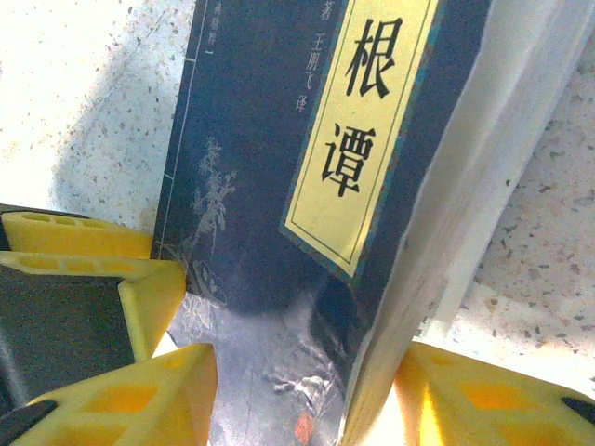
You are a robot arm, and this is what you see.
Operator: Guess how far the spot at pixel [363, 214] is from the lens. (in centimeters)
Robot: 9.0 cm
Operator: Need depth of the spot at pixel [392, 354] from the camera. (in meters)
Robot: 0.089 m
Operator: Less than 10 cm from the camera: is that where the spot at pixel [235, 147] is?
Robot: no
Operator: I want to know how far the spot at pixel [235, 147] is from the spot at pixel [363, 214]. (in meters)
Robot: 0.060 m
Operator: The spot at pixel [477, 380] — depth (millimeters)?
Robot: 71 mm
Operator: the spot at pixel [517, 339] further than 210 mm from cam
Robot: no
